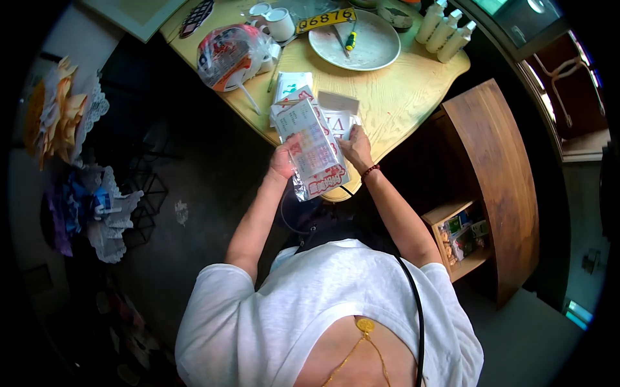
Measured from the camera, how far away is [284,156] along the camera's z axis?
453mm

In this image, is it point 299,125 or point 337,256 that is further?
point 299,125

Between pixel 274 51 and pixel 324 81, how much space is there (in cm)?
20.3

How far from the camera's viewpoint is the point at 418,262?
28.9 centimetres

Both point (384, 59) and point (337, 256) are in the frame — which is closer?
point (337, 256)

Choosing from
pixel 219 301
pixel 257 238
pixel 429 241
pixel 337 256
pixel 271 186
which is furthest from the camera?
pixel 271 186

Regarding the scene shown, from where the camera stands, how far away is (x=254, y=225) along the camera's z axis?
1.293ft

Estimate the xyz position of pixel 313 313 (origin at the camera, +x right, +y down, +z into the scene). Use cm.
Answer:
(0.2, 13.3, 18.9)

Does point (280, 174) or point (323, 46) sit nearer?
point (280, 174)

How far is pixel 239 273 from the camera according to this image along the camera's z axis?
0.28 metres

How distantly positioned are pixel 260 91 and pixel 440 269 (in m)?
0.68

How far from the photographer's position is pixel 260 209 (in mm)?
411

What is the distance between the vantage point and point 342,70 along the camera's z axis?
547mm

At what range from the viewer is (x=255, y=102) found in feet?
1.92

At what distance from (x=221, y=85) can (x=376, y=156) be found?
55.4cm

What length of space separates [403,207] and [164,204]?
6.364ft

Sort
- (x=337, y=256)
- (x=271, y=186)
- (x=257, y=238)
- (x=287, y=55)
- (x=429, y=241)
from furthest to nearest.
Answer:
1. (x=287, y=55)
2. (x=271, y=186)
3. (x=257, y=238)
4. (x=429, y=241)
5. (x=337, y=256)

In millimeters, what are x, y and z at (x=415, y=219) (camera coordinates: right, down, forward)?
(189, 51, 327)

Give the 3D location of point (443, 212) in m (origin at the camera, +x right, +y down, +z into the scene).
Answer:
(0.441, 0.070, 0.561)

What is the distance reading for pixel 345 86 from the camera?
0.56m

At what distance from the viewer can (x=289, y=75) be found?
0.51 metres

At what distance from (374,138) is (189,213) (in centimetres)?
157.2

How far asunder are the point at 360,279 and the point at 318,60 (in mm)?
632
